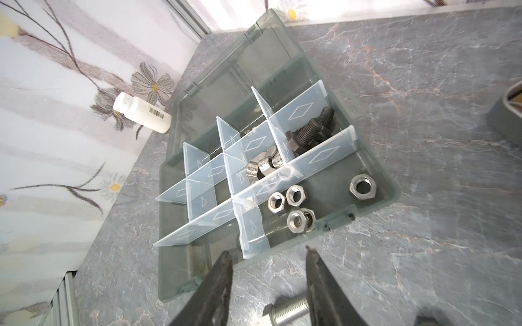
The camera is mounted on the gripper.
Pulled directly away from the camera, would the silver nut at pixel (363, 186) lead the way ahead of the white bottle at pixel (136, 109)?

no

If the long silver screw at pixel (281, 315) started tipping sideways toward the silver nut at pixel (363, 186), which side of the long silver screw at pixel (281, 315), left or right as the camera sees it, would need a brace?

right

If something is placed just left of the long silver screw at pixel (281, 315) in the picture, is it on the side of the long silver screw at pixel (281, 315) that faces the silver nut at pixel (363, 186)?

no

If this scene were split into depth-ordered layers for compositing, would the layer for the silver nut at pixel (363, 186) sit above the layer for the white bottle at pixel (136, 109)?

yes

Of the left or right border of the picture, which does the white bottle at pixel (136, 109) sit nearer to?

left

